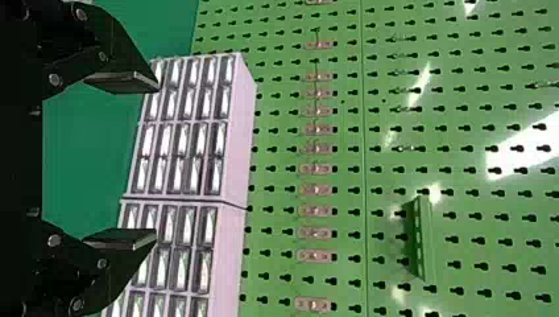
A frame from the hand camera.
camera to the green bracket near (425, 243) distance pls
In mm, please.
537 millimeters
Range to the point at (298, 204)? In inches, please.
26.4 inches
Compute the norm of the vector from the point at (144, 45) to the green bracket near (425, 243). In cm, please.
73.6 centimeters
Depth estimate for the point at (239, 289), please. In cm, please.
63.2 centimeters
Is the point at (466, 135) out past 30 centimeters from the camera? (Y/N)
Y
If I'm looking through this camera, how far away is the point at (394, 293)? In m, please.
0.584 meters
